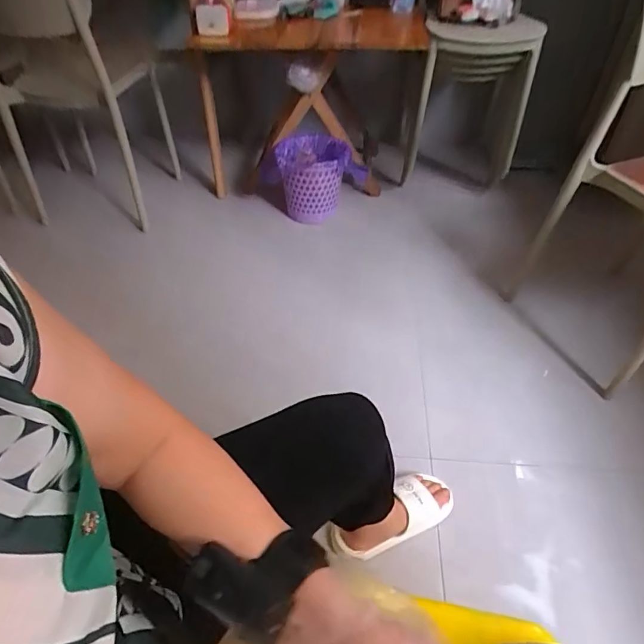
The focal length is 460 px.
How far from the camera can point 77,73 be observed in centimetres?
122.6

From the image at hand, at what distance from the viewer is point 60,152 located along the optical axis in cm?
173.8

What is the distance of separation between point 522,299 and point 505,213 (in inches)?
11.43

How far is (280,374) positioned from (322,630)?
125.5cm

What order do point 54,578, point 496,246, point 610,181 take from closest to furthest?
point 54,578
point 610,181
point 496,246

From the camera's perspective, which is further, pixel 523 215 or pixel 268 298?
pixel 268 298

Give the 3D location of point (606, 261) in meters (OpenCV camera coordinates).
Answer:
(0.797, -0.171, 1.303)

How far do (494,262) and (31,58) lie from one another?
1.390m

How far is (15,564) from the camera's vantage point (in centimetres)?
19.9

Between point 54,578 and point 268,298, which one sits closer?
point 54,578

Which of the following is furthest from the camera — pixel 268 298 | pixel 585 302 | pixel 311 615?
pixel 268 298

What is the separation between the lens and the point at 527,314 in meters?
1.237

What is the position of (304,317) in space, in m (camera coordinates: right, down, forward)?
(-0.059, -0.016, 1.515)

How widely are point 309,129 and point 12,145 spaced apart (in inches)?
35.31

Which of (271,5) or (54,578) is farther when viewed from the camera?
(271,5)

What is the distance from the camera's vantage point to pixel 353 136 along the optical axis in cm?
213.1

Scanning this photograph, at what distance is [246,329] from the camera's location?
1562 mm

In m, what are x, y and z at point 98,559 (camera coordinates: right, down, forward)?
(-0.115, 0.122, 0.239)

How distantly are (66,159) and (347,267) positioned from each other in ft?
3.767

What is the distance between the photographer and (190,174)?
5.646 feet

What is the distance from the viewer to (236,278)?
5.400 ft

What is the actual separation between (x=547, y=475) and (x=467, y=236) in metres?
0.859

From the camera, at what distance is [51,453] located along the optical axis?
20.8 cm
